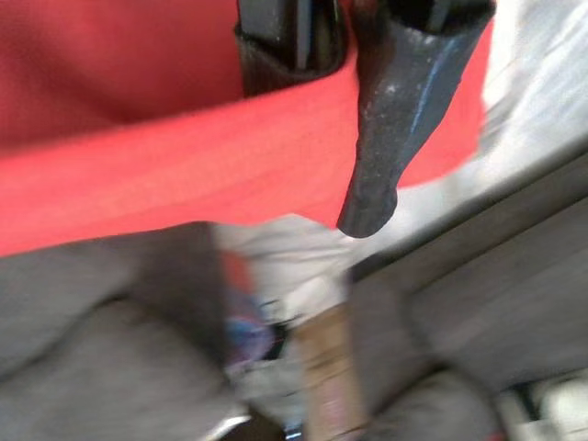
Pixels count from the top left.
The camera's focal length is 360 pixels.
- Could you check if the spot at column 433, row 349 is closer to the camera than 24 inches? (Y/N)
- N
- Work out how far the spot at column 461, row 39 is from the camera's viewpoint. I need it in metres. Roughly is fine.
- It's about 0.05 metres away.
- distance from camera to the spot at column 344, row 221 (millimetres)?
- About 96 millimetres.
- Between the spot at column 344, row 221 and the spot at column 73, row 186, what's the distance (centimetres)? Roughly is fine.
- 6 centimetres
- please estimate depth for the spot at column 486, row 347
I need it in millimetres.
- About 843 millimetres.
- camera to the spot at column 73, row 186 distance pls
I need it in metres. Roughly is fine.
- The depth is 0.08 metres.
